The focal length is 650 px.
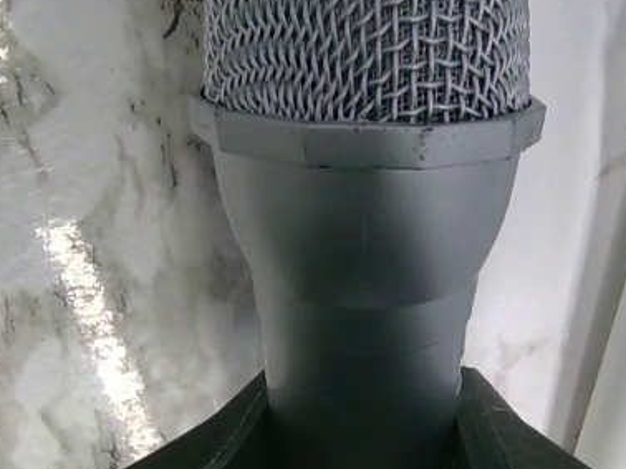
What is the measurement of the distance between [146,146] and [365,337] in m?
0.064

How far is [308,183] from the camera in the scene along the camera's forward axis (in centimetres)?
8.6

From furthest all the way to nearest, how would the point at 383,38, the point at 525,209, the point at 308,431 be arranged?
the point at 525,209 → the point at 308,431 → the point at 383,38

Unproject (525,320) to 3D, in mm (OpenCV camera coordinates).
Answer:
(56, 23, 165)

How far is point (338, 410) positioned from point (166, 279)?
0.196ft

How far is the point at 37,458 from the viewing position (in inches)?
6.33

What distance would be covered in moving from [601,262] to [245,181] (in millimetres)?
109

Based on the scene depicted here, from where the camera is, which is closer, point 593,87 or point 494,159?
point 494,159

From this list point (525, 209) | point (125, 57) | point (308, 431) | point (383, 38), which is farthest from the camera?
point (525, 209)

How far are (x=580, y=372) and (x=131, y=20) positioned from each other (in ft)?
0.465

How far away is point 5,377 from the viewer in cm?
15.0

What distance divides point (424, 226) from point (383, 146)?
13mm

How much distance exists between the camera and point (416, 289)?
0.302 ft

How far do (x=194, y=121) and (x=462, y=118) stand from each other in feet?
0.128

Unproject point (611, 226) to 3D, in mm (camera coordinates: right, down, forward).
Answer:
(75, -2, 156)

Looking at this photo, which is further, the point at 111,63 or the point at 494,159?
the point at 111,63

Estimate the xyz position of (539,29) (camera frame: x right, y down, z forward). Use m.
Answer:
(0.047, -0.043, 0.134)

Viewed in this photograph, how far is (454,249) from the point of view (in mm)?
92

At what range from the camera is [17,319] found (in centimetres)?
14.5

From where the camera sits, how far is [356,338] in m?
0.096

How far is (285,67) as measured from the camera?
0.086 m

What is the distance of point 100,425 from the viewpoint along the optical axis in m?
0.159

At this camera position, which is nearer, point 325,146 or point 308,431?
point 325,146
